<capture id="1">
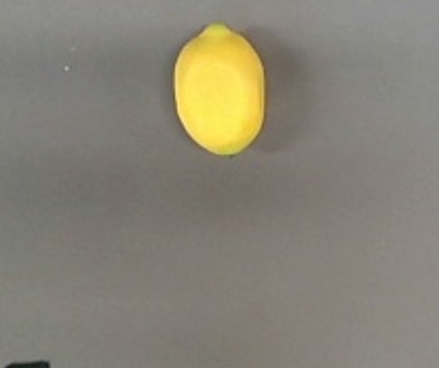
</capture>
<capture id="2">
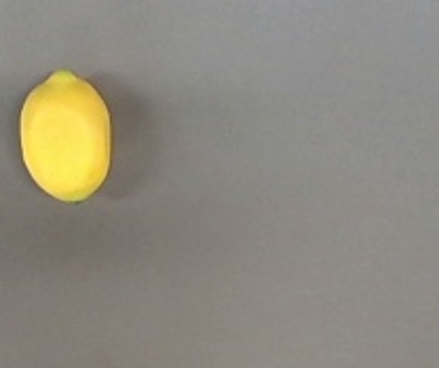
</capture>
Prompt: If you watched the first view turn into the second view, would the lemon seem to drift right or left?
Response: left

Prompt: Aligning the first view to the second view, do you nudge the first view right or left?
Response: left

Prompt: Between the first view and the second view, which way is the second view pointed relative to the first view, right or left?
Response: right

